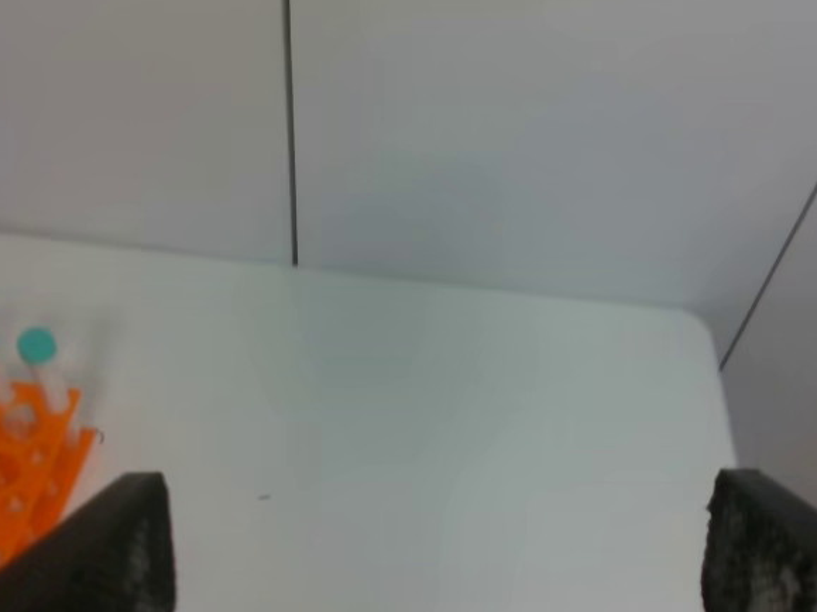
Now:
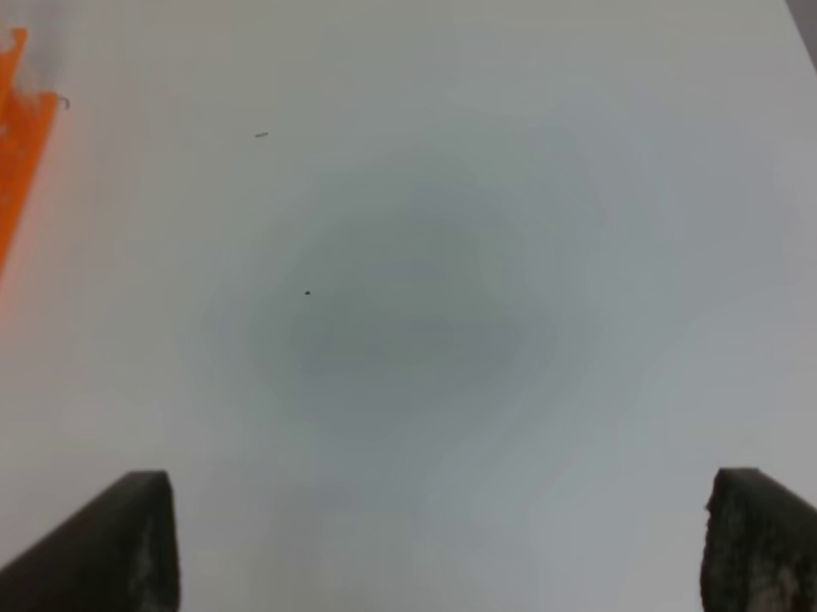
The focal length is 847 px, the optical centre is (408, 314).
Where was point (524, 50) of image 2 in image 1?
[494, 435]
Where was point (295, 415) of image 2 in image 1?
out of view
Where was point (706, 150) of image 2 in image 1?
[634, 570]
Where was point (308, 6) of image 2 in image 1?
[319, 359]
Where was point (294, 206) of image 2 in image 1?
[275, 575]
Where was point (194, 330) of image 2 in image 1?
out of view
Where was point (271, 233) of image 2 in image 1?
[251, 602]
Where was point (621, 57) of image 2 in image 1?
[575, 457]
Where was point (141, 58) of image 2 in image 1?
[169, 394]
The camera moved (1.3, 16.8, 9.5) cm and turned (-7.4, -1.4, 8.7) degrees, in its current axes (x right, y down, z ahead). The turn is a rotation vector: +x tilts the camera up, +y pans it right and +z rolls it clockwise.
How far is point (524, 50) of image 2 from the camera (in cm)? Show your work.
Same point in image 1: (494, 435)
Lens distortion: small
Corrected for the turn = (494, 435) rotated by (7.4, 1.4, -8.7) degrees = (523, 310)
Parallax in y = 310 - 50 = 260 px
Pixels from centre = 310 - 314 = -4 px
Depth = (focal length * move down - pixels from centre * move ahead) / parallax = (847 * 16.8 - (-4) * 9.5) / 260 = (14229.6 - (-38)) / 260 = 14267.6 / 260 = 54.9 cm
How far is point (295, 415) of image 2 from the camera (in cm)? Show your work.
Same point in image 1: out of view, so can't triangulate
Depth ~ 40.7 cm
